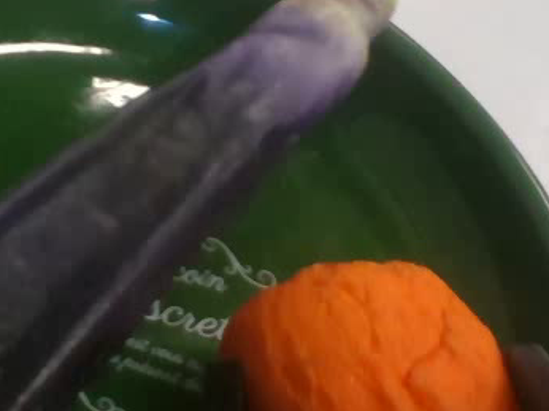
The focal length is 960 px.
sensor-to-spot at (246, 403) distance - 16.9 centimeters
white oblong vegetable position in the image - White oblong vegetable not found
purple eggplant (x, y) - (73, 305)
